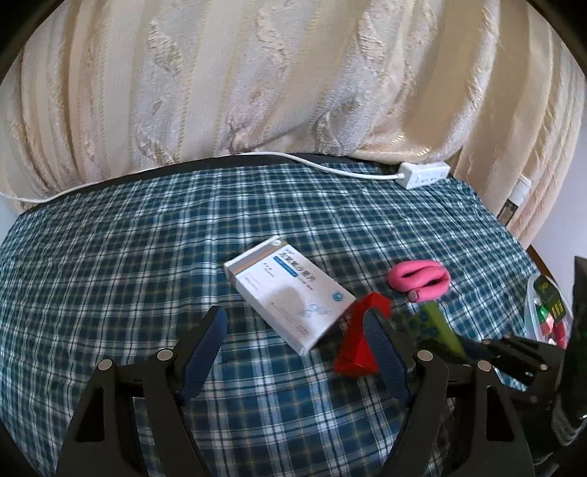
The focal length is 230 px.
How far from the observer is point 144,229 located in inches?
9.56

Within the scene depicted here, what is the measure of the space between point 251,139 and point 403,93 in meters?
0.327

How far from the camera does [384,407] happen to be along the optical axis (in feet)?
0.437

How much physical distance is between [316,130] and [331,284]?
0.287 meters

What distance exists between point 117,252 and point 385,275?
31.3 centimetres

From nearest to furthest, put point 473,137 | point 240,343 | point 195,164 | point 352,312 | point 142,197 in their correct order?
point 240,343
point 352,312
point 142,197
point 195,164
point 473,137

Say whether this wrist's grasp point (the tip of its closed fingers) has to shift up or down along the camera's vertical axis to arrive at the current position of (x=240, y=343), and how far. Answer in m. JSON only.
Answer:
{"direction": "down", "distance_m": 0.040}

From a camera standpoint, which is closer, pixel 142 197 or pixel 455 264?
pixel 455 264

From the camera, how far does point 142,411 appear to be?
0.107m

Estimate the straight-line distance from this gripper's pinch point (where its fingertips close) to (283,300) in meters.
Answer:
0.046

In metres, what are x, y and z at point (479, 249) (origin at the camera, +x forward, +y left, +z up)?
(0.277, -0.300, -0.001)

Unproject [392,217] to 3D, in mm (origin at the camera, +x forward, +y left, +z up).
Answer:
(306, -143, 46)

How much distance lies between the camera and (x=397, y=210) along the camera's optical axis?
32.0 cm

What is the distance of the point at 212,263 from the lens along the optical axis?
21.7cm

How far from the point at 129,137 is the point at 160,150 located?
0.069 m

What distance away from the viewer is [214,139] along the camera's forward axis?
0.349 meters

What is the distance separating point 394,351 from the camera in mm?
78

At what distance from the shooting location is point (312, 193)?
321mm

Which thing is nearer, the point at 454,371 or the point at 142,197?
the point at 454,371

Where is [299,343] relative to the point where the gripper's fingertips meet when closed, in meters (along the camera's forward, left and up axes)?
(0.024, -0.004, -0.034)

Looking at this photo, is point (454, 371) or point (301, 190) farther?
point (301, 190)

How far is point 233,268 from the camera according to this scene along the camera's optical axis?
0.193m

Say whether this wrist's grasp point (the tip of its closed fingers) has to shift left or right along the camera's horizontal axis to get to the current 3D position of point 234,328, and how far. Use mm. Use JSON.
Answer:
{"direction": "left", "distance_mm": 48}

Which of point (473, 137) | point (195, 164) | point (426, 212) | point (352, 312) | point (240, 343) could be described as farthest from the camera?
point (473, 137)

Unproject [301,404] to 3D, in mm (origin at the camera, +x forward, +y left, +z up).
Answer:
(134, -5, -112)

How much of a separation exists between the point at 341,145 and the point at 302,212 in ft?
0.584

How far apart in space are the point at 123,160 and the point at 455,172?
2.594ft
